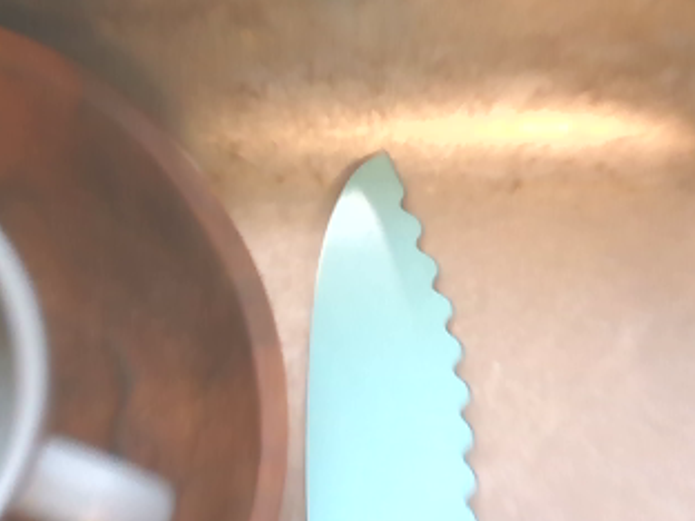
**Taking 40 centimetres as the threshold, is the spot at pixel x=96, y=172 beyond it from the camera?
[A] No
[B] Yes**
[A] No

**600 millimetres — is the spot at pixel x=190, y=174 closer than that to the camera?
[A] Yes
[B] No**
[A] Yes

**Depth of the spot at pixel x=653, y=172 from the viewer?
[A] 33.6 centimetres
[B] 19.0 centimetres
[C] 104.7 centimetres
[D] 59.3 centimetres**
[A] 33.6 centimetres

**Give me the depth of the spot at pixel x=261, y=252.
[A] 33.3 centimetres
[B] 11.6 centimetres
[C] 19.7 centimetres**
[A] 33.3 centimetres

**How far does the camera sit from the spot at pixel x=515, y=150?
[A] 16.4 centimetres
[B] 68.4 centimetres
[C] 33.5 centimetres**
[C] 33.5 centimetres

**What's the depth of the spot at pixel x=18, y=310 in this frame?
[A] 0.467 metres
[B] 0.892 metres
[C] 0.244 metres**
[C] 0.244 metres

